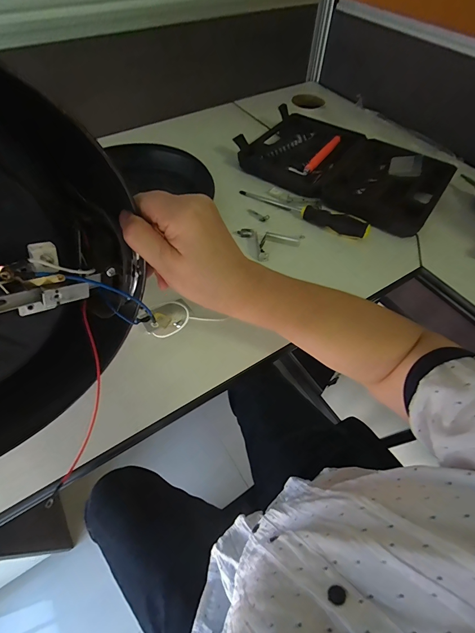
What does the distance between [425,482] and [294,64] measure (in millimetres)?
987

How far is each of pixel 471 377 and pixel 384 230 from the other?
1.107 ft

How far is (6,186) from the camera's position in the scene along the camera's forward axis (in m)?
0.175

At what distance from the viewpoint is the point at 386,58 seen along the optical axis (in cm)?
63.8

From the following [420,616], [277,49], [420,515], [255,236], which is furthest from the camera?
[277,49]

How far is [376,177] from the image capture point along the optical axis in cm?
57.2

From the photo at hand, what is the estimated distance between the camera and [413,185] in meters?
0.556

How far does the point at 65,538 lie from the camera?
0.854 m

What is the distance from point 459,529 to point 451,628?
0.048 meters

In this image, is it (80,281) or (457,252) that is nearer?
(80,281)

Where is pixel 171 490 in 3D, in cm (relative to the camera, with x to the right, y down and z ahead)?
(-12.1, 32.0, 57.8)

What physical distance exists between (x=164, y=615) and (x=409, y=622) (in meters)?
0.359

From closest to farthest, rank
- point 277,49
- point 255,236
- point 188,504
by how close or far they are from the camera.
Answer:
point 255,236 → point 188,504 → point 277,49

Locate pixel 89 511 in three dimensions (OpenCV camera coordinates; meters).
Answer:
(-0.247, 0.326, 0.524)

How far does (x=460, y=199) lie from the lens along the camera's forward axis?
1.804 ft

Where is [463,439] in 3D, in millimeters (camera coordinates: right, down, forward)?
(159, 86, 221)

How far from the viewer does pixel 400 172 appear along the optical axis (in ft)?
1.865

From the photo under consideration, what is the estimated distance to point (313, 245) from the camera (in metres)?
0.475

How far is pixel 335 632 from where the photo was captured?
18.8 cm

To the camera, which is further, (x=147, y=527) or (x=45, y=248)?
(x=147, y=527)

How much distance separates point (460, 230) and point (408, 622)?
53.4cm

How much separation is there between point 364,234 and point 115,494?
0.596 meters

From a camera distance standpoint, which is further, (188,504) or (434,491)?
(188,504)
